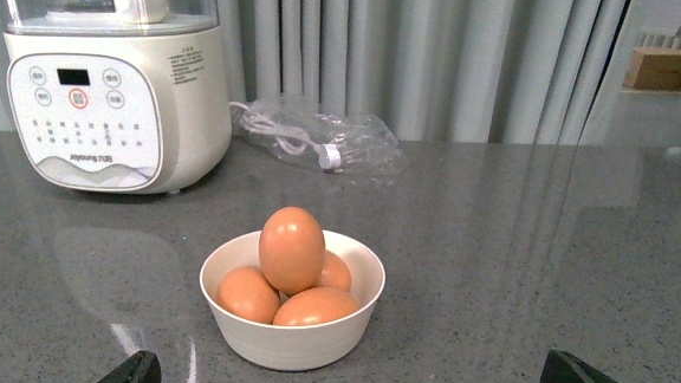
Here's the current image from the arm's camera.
[request] Determine whether the round white bowl at (x=293, y=330) lies to the left or right of the gripper fingers in image coordinates.
[reply] left
[request] Is the egg at (x=292, y=250) located at a straight-line distance greater than 30 cm from the gripper's fingertips? Return a boolean.
[reply] false
[request] Vertical direction only, in the image: which way is the egg at (x=292, y=250) from the round white bowl at (x=293, y=330), up or down?
[reply] up
[request] would the gripper's fingertips end up short of the round white bowl at (x=293, y=330) after going 7 cm forward? Return a boolean.
[reply] true
